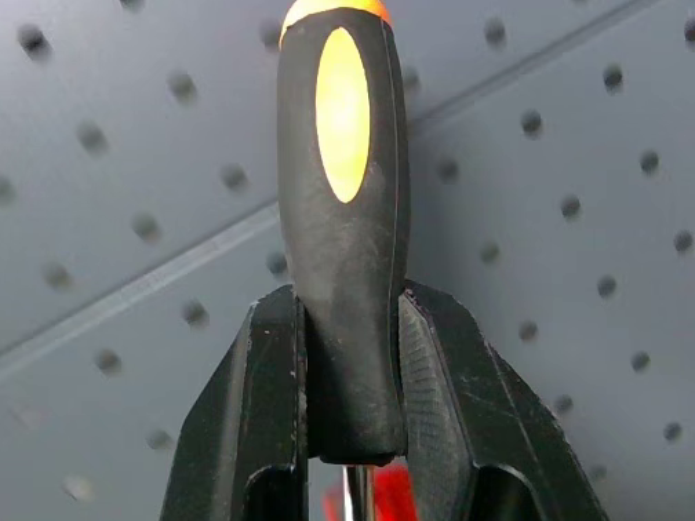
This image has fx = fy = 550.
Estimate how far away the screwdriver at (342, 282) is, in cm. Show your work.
Actual size ≈ 1.8 cm
Edges: (294, 285), (402, 280)
Apparent size = sqrt((402 - 294)^2 + (285 - 280)^2) = 108 px
Distance from the camera = focal length * actual size / apparent size = 550 * 1.8 / 108 = 9.2 cm
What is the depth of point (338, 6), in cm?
9.2
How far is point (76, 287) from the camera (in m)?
0.135
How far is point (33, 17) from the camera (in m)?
0.121
